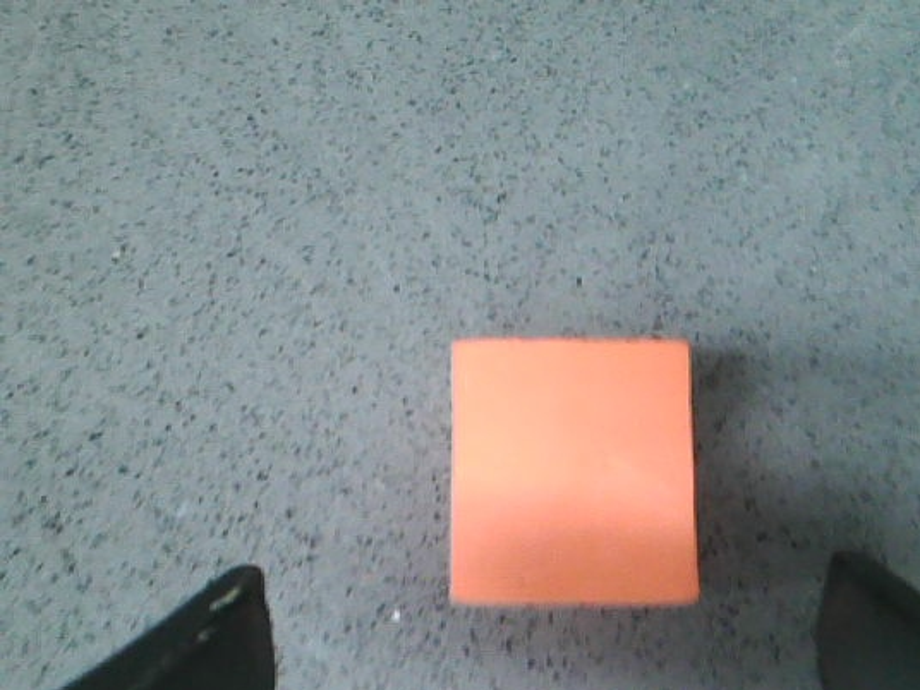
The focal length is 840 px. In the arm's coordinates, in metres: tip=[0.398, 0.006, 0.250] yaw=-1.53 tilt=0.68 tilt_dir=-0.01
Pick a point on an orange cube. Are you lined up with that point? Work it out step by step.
Orange cube: at (574, 441)
Where the gripper would land, going straight down: (545, 649)
Gap right in the image ≈ 0.006 m
Gap up in the image ≈ 0.047 m
Image right, in the arm's axes = (cos(yaw), sin(yaw)) = (cos(-1.53), sin(-1.53)) = (0.041, -0.999)
Image up, in the arm's axes = (-sin(yaw), cos(yaw)) = (0.999, 0.041)
Move = gap right × image right + gap up × image up = 0.006 × (0.041, -0.999) + 0.047 × (0.999, 0.041) = (0.047, -0.004) m
New position = tip + move = (0.398, 0.006) + (0.047, -0.004) = (0.445, 0.002) m
Length of the move = √(0.047² + (-0.004)²) = 0.047 m
Lined up (within 0.02 m)? 0.047 ≥ 0.02, so no
